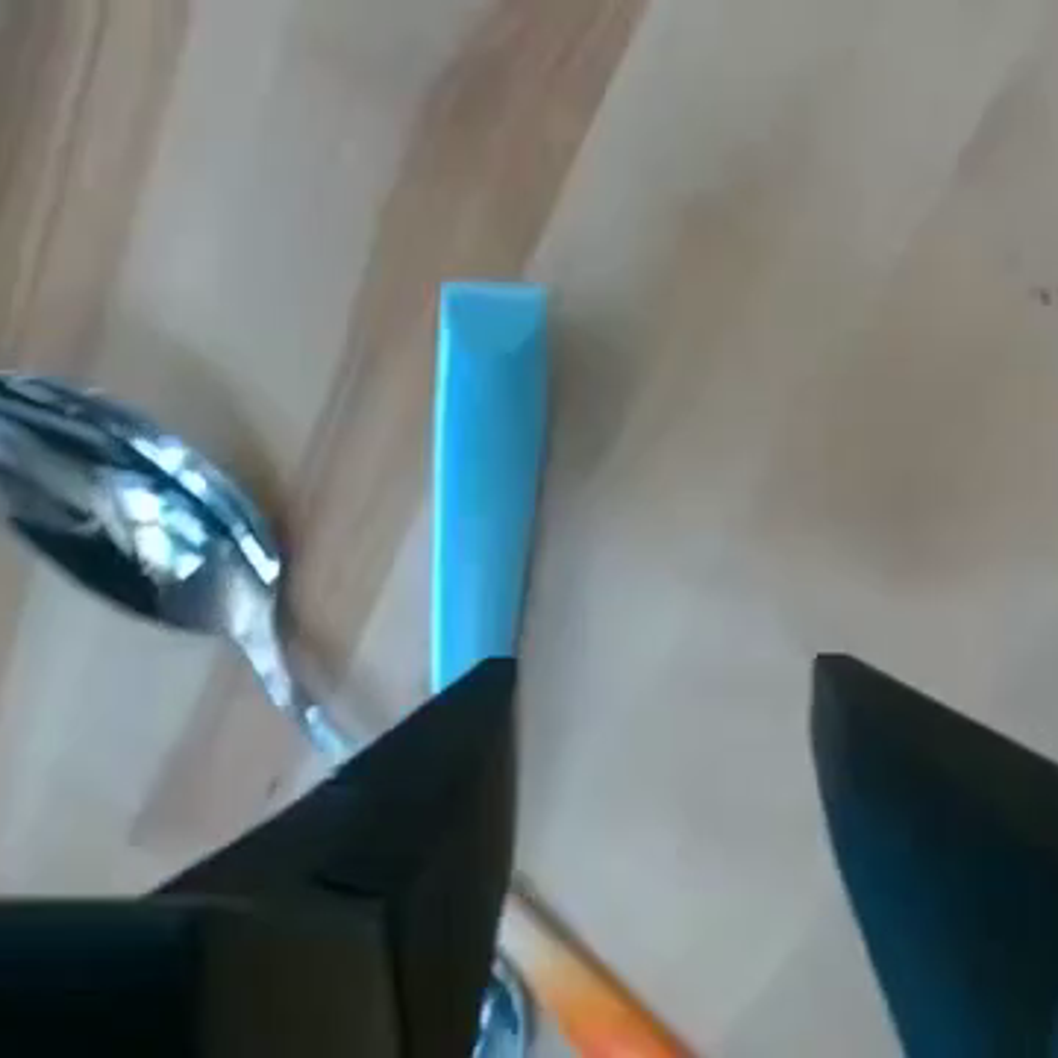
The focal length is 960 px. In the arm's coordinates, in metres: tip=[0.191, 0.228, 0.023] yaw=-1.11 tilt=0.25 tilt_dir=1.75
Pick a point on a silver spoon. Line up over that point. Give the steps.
Silver spoon: at (107, 495)
Going straight down, the gripper lands at: (707, 616)
Gap right in the image: about -0.084 m
Gap up in the image: about 0.017 m
Image right, in the arm's axes = (cos(yaw), sin(yaw)) = (cos(-1.11), sin(-1.11)) = (0.445, -0.896)
Image up, in the arm's axes = (-sin(yaw), cos(yaw)) = (0.896, 0.445)
Move = gap right * image right + gap up * image up = -0.084 * (0.445, -0.896) + 0.017 * (0.896, 0.445) = (-0.022, 0.083) m
New position = tip + move = (0.191, 0.228) + (-0.022, 0.083) = (0.169, 0.311) m
Distance to move = sqrt((-0.022)^2 + 0.083^2) = 0.086 m
Lined up before moving (within 0.02 m)? 0.086 >= 0.02, so no
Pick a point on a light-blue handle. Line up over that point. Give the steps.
Light-blue handle: at (495, 351)
Going straight down, the gripper lands at: (707, 616)
Gap right in the image: about -0.026 m
Gap up in the image: about 0.038 m
Image right, in the arm's axes = (cos(yaw), sin(yaw)) = (cos(-1.11), sin(-1.11)) = (0.445, -0.896)
Image up, in the arm's axes = (-sin(yaw), cos(yaw)) = (0.896, 0.445)
Move = gap right * image right + gap up * image up = -0.026 * (0.445, -0.896) + 0.038 * (0.896, 0.445) = (0.022, 0.040) m
New position = tip + move = (0.191, 0.228) + (0.022, 0.040) = (0.213, 0.268) m
Distance to move = sqrt(0.022^2 + 0.040^2) = 0.046 m
Lined up before moving (within 0.02 m)? 0.046 >= 0.02, so no
